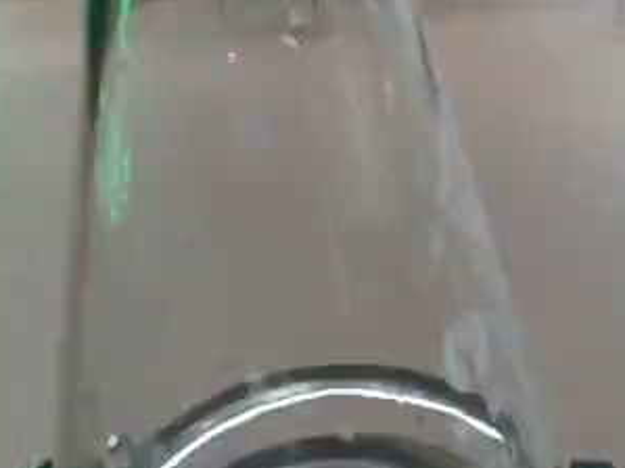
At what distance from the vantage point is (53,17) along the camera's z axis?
0.618 m

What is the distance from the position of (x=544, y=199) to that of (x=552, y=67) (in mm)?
163

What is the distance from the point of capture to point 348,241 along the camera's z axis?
0.828 ft

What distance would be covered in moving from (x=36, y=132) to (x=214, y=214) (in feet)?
0.495

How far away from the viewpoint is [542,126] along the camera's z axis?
34.0cm

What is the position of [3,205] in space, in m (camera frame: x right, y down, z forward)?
(-0.114, -0.011, 0.309)

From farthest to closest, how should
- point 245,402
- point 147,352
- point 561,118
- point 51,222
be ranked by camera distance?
point 561,118
point 51,222
point 147,352
point 245,402

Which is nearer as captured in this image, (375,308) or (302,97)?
(375,308)

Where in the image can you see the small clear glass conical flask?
[276, 264]

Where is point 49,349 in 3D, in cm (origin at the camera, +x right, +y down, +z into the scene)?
(-6.9, 3.0, 22.1)

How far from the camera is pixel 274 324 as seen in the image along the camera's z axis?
0.221 metres

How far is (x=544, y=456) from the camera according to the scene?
0.166 m

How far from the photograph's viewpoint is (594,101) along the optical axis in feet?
1.188

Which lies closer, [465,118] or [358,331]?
[358,331]

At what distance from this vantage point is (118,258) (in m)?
0.251

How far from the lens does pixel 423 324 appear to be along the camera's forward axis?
0.218 m

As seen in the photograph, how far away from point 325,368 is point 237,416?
0.037 metres
